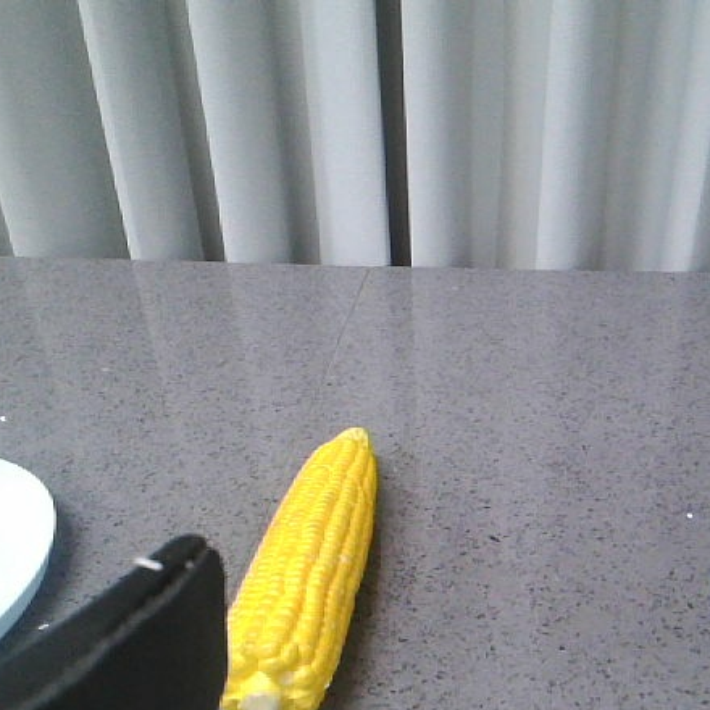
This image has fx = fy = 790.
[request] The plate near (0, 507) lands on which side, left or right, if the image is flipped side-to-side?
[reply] Right.
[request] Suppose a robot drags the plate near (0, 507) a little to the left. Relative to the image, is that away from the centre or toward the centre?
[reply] Away from the centre.
